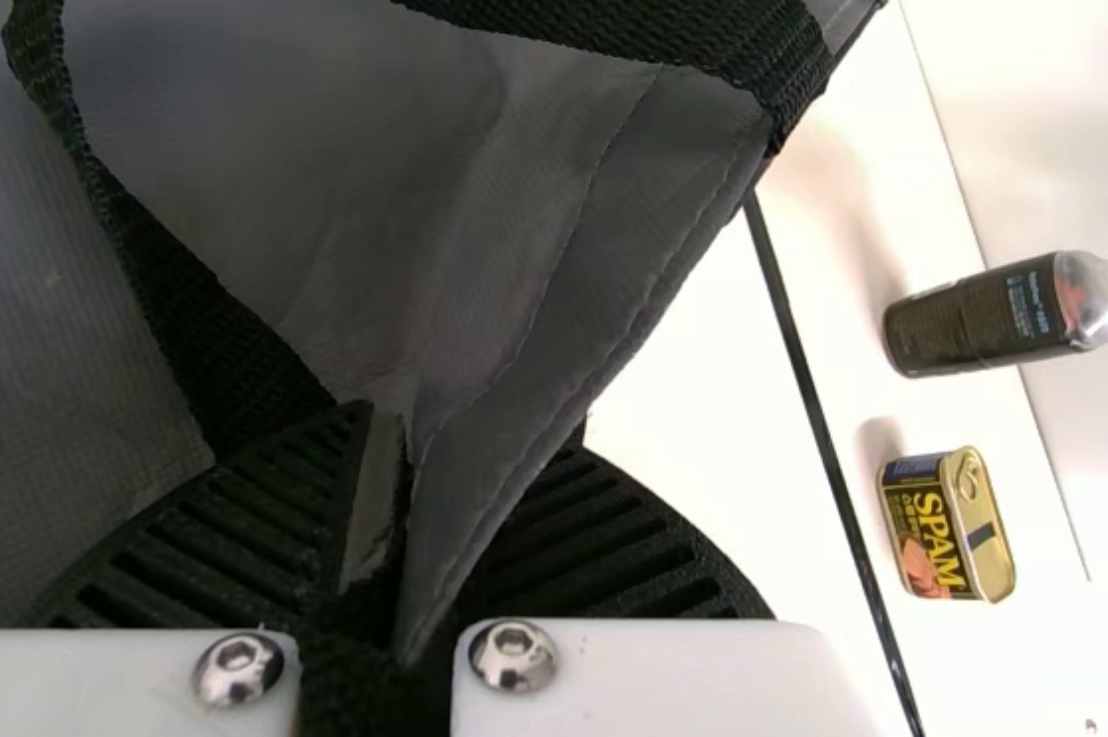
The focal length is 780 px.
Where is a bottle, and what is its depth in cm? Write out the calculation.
Pixel: (1035, 310)
Opposite edges: (990, 270), (1007, 363)
Span in the image = sqrt((1007 - 990)^2 + (363 - 270)^2) = 95 px
True span ≈ 6.3 cm
Depth = focal length * true span / span in the image = 780 * 6.3 / 95 = 51.7 cm
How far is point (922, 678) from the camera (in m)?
0.503
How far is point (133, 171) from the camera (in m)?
0.203
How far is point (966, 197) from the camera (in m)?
0.679
